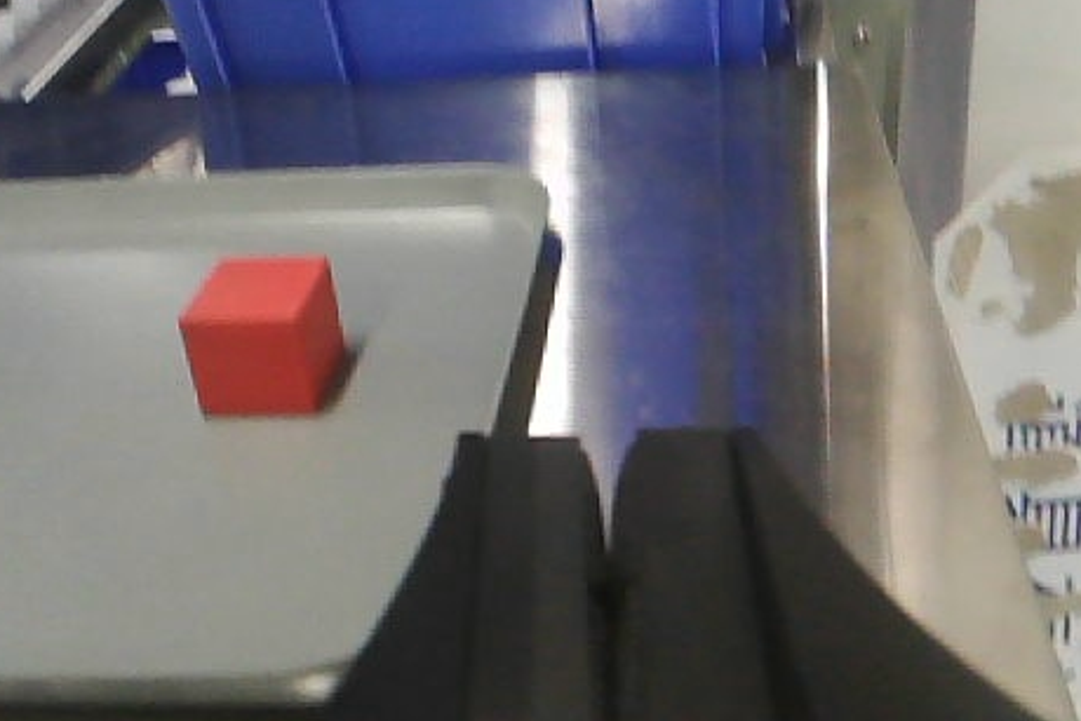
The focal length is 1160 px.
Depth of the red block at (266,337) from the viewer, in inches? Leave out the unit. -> 13.4
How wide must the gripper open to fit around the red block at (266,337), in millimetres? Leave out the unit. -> 48
